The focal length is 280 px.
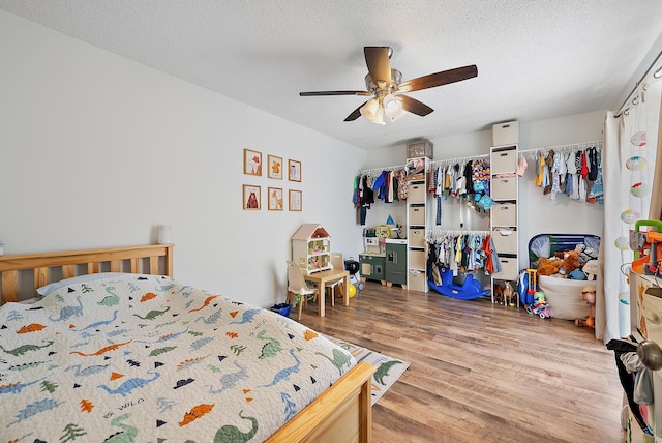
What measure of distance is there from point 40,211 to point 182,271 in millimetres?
1099

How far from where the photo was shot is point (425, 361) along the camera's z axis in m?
2.28

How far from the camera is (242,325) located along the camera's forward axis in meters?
1.43

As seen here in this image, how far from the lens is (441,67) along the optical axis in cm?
242

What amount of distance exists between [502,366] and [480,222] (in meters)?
2.52

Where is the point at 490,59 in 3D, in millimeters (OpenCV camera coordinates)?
(1323, -1340, 2293)

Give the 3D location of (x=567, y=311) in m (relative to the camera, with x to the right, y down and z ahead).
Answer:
(2.67, 1.01, 3.13)

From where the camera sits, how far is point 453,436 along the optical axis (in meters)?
1.52

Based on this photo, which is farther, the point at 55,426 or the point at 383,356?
the point at 383,356

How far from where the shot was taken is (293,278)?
340 centimetres

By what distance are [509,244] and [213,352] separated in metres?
3.89

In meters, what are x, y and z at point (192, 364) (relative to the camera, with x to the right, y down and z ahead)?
(-0.57, 0.59, 1.14)

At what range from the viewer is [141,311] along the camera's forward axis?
1.75 m

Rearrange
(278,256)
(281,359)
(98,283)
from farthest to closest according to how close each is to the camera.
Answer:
(278,256), (98,283), (281,359)

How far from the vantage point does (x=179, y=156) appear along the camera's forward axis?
2656 mm

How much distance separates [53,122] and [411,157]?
166 inches

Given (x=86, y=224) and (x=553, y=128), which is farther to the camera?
(x=553, y=128)

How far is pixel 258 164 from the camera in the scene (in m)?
3.35

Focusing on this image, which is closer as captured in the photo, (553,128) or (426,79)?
(426,79)

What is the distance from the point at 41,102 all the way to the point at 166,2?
1.15m

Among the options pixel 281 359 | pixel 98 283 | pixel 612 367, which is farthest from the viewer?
pixel 612 367

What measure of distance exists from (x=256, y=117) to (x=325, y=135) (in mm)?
1305

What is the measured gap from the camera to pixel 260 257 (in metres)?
3.40
